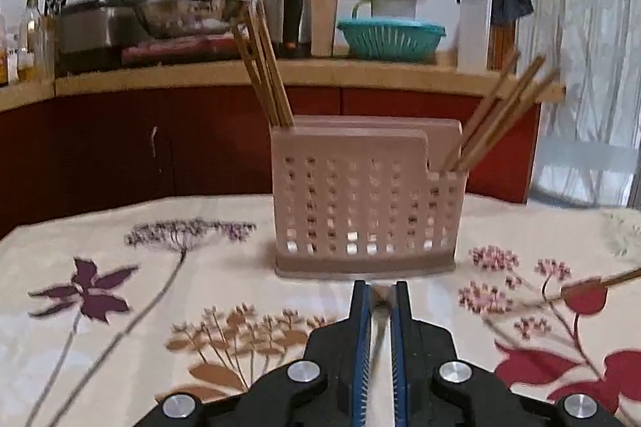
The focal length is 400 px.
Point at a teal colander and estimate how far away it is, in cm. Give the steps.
Location: (379, 38)
Opposite edges: (343, 35), (439, 42)
Size in the image = sqrt((439 - 343)**2 + (42 - 35)**2) = 96 px
True size ~ 24.9 cm
Depth = focal length * true size / size in the image = 400 * 24.9 / 96 = 103.8 cm
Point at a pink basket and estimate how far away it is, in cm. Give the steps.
Location: (361, 206)
Opposite edges: (273, 197), (463, 197)
Size in the image = 463 - 273 = 190 px
True size ~ 17.8 cm
Depth = focal length * true size / size in the image = 400 * 17.8 / 190 = 37.5 cm
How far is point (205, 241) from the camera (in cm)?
43.3
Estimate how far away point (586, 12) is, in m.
1.304
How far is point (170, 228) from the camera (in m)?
0.456
